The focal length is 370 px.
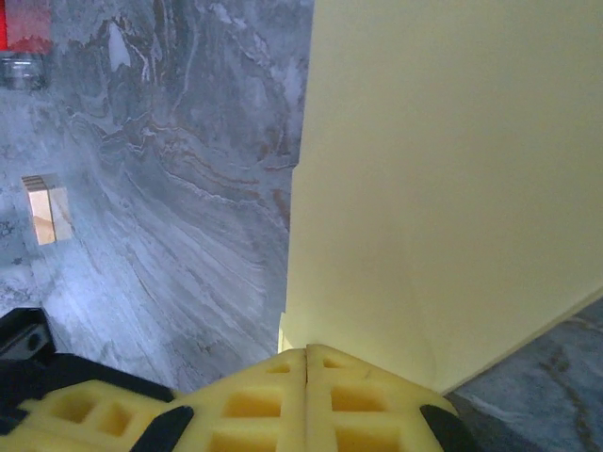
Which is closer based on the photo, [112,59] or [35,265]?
[112,59]

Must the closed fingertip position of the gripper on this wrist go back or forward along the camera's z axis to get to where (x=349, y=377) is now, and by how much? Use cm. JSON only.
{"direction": "back", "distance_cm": 1.9}

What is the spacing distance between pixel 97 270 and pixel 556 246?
0.917ft

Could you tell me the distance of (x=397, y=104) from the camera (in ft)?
0.214

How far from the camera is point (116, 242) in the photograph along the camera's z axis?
21.0cm

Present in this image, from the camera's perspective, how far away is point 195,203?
5.10 inches

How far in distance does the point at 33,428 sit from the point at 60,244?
0.298 metres

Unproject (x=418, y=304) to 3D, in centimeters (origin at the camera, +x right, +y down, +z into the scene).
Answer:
(2.2, 1.5, 7.0)

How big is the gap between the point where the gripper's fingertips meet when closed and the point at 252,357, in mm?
39

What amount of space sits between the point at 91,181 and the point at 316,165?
18.8 cm

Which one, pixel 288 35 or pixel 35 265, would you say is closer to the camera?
pixel 288 35

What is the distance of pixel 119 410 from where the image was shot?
0.357ft

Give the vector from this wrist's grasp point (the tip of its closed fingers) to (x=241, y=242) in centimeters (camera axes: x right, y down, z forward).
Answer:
(-2.0, -3.0, 2.0)

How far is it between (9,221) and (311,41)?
686 millimetres

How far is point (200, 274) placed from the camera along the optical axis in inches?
5.54

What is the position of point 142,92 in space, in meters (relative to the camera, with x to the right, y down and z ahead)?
(-0.061, -0.051, 0.139)

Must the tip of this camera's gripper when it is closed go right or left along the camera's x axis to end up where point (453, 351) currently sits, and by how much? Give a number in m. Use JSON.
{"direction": "right", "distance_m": 0.026}

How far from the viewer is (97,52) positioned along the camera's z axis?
0.164m

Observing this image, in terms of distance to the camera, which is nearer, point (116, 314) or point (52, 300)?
point (116, 314)

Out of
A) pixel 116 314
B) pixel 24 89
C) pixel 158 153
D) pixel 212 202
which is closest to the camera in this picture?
pixel 212 202

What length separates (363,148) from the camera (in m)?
0.072

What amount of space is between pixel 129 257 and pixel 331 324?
0.150 metres

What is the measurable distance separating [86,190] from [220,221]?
159 mm

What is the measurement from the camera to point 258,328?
11.8 centimetres

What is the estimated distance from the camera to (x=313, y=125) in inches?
3.19

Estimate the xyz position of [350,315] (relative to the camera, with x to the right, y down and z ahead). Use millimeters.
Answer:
(11, 20, 83)

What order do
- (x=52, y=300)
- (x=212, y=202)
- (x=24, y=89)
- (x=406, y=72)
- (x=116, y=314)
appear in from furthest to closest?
1. (x=52, y=300)
2. (x=24, y=89)
3. (x=116, y=314)
4. (x=212, y=202)
5. (x=406, y=72)
